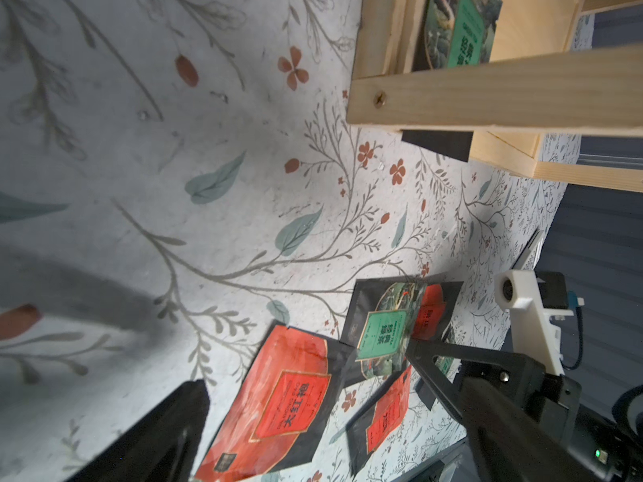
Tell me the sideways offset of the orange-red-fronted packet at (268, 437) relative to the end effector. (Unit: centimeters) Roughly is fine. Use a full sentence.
Taken left-right from the claw, the orange-red-fronted packet at (268, 437) is located 4 cm to the left.

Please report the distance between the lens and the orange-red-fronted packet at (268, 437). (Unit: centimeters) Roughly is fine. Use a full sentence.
The orange-red-fronted packet at (268, 437) lies at roughly 16 cm from the camera.

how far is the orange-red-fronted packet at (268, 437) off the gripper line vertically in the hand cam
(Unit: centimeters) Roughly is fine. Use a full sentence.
To line the gripper up with the orange-red-fronted packet at (268, 437) in its own frame, it must move 8 cm down.

